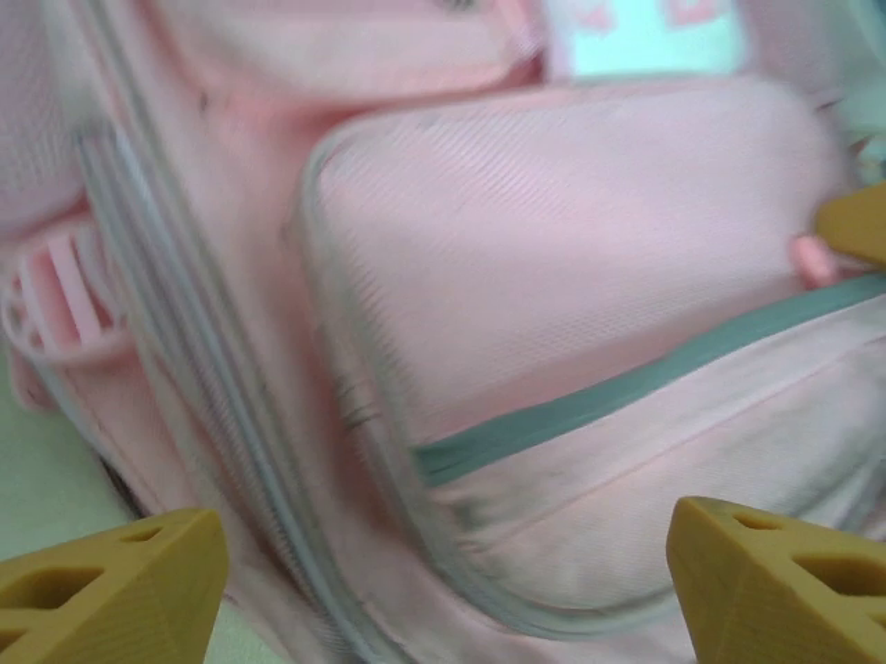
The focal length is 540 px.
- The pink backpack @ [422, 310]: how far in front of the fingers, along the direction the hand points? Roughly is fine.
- 5 cm from the fingertips.
